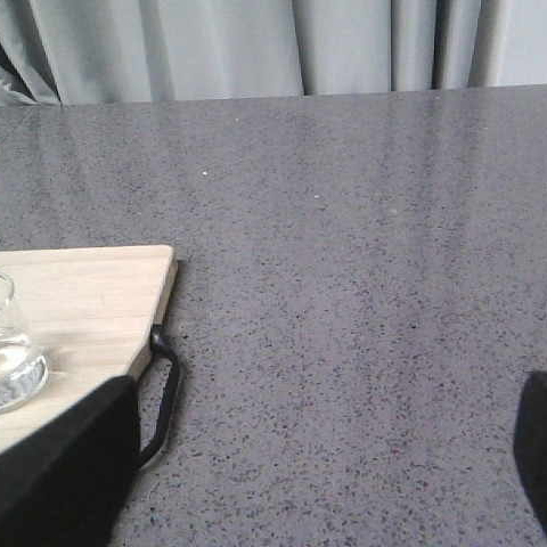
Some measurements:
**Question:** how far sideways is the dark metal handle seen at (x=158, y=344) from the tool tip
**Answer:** Probably 4.2 inches left.

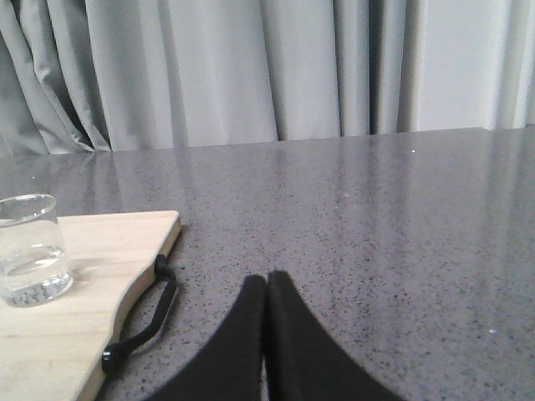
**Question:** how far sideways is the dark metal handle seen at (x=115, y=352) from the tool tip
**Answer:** Probably 3.3 inches left.

